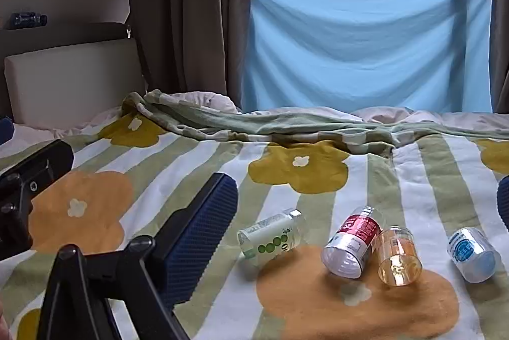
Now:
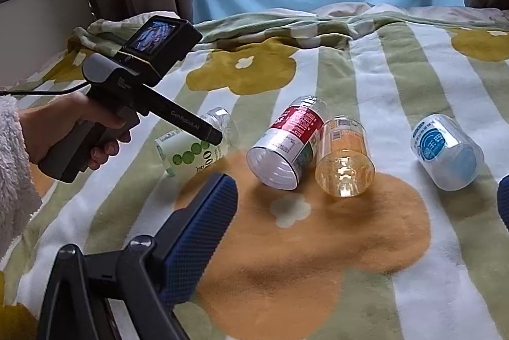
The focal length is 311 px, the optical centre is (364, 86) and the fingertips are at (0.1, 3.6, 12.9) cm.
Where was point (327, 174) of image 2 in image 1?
[386, 270]
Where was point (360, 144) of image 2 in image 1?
[412, 250]
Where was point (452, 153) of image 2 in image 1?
[478, 257]
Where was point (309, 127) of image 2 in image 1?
[370, 232]
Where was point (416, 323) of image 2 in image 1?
out of view
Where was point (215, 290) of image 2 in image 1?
out of view
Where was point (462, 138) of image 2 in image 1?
[486, 247]
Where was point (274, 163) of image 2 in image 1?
[340, 257]
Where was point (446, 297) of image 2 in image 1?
out of view
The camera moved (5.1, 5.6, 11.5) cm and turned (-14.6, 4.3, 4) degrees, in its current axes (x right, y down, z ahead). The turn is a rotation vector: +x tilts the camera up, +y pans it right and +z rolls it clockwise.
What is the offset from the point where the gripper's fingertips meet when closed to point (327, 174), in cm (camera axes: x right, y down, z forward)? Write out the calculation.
In image 1: (386, 270)
Lens distortion: too large to triangulate
Depth by eye ≈ 29.6 cm
Right of the camera ≈ -3.7 cm
Down from the camera ≈ 8.6 cm
Offset = (right, down, depth) − fingertips = (-3.7, 8.6, 29.6) − (0.1, 3.6, 12.9) = (-3.8, 5.0, 16.7) cm
Between the fingers? no
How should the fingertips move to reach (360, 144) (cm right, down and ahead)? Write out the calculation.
In image 1: (412, 250)
Lens distortion: too large to triangulate
Depth by eye ≈ 30.9 cm
Right of the camera = (x − centre x) × depth / focal length = (360 − 364) × 30.9 / 311 = -0.4 cm
Down from the camera = (y − centre y) × depth / focal length = (144 − 86) × 30.9 / 311 = 5.8 cm
Offset = (right, down, depth) − fingertips = (-0.4, 5.8, 30.9) − (0.1, 3.6, 12.9) = (-0.5, 2.2, 18.0) cm
Between the fingers? no
